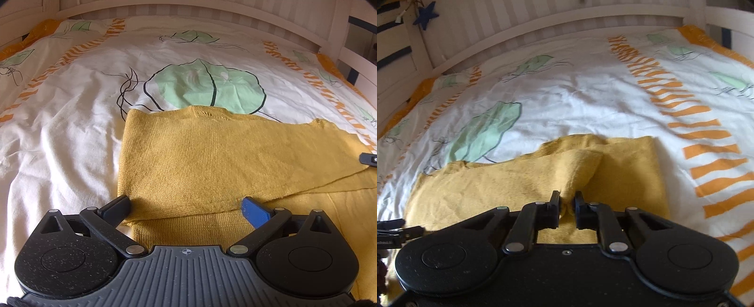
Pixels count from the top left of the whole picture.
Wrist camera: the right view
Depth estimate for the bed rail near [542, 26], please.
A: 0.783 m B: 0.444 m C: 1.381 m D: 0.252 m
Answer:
A
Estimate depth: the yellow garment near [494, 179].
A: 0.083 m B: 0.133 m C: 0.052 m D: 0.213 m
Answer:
D
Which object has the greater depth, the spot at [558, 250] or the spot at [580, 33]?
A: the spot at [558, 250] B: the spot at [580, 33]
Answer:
B
